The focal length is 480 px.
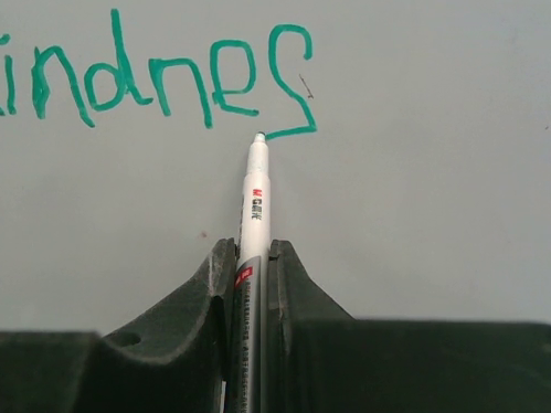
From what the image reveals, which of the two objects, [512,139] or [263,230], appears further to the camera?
[512,139]

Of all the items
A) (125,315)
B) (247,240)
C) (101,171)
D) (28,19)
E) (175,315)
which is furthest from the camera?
(125,315)

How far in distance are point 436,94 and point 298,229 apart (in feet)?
0.268

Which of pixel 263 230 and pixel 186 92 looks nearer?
pixel 263 230

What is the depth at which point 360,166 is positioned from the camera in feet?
0.672

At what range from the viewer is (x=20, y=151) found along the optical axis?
201 mm

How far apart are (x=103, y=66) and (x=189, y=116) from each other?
3.8 cm

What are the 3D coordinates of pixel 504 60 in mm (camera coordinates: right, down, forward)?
(91, -59, 188)

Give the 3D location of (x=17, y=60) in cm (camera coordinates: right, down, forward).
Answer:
(-10.2, -5.8, 18.7)

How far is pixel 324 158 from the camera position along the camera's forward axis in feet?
0.667

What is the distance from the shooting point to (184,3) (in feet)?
0.589

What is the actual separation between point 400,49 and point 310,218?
8.0 cm

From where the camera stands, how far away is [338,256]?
0.727 feet

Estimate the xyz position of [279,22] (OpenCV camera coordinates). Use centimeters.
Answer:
(0.2, -7.1, 18.2)

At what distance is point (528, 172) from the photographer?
0.207 m

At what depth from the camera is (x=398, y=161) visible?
20.4 centimetres

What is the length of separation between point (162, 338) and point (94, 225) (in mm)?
153

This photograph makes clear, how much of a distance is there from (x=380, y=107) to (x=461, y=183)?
0.051 metres

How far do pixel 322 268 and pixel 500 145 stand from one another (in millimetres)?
95

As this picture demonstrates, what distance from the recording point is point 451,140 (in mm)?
201

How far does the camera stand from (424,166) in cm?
20.5

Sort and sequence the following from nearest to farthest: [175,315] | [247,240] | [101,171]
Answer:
[175,315] → [247,240] → [101,171]

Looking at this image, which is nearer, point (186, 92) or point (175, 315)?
point (175, 315)
